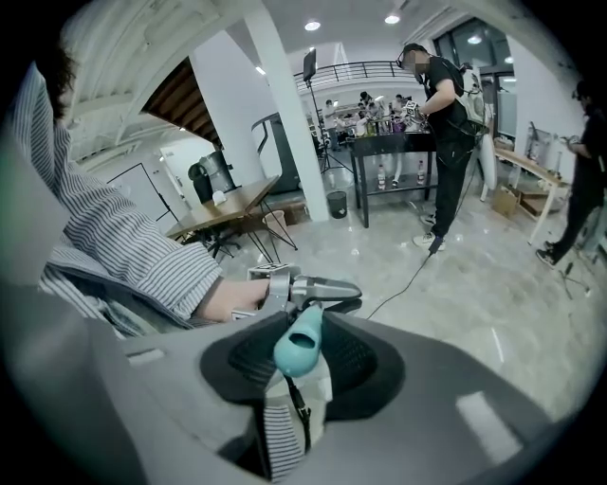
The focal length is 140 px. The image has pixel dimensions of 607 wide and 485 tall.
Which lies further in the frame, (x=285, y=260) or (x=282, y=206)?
(x=282, y=206)

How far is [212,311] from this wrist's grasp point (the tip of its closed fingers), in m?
0.138

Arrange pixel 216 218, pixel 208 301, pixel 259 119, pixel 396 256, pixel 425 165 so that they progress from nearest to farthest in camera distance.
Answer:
pixel 208 301 → pixel 216 218 → pixel 396 256 → pixel 425 165 → pixel 259 119

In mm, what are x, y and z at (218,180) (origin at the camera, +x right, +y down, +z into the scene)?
(-1762, -1250, 2536)

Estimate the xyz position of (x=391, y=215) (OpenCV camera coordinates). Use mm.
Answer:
(970, -293, 1455)

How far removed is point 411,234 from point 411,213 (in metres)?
0.384

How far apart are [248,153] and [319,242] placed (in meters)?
1.515

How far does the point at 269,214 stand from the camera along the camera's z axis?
1.717 m

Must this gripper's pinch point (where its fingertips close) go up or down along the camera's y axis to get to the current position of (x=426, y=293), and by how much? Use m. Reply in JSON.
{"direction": "down", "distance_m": 0.291}

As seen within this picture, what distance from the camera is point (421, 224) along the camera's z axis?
1218 millimetres

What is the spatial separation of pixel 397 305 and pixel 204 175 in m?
2.089

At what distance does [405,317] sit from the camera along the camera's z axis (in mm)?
696

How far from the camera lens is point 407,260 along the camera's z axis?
0.983 meters

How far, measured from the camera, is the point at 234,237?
201.6 cm

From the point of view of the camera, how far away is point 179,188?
3023 mm

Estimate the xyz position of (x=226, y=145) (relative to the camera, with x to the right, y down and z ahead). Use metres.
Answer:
(-0.954, -1.168, 1.415)

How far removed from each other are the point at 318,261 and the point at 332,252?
16.2 centimetres

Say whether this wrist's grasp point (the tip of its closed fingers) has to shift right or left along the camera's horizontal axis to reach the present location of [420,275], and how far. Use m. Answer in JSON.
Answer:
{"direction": "right", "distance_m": 0.844}

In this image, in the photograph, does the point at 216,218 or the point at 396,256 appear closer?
the point at 216,218

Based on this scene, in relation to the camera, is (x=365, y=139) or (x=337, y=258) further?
(x=337, y=258)

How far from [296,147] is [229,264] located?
1.470m

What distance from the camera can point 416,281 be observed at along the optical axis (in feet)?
2.738

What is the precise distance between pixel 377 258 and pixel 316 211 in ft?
2.940

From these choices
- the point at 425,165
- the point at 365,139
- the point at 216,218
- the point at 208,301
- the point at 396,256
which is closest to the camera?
the point at 208,301

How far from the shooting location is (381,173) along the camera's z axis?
115.5 cm

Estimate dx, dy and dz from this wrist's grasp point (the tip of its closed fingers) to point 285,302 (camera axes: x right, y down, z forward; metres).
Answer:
(-0.017, 0.026, 0.068)

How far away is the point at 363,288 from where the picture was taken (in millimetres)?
939
